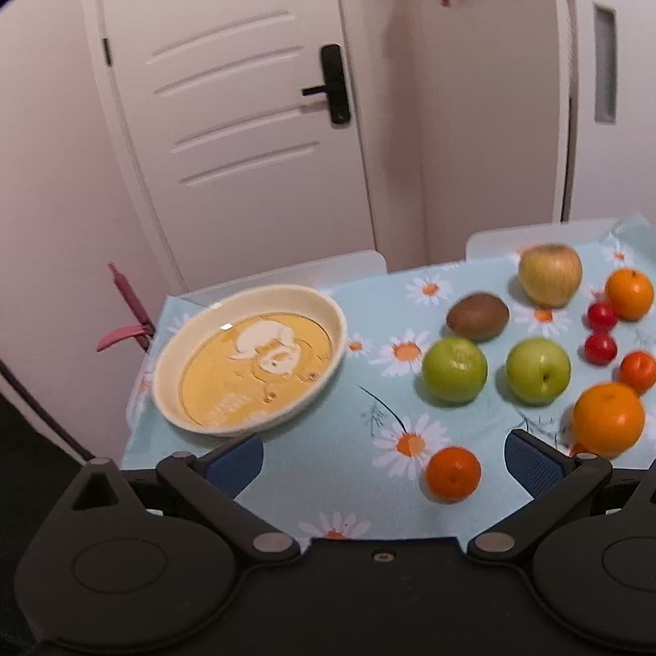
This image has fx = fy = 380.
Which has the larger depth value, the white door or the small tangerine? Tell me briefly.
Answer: Probably the white door.
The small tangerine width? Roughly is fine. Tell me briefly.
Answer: About 4 centimeters.
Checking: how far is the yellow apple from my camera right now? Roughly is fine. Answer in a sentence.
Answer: It's 34 centimeters away.
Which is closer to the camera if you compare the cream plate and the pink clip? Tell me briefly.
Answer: Closer: the cream plate
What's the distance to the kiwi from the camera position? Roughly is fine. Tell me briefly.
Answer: 33 centimeters or so.
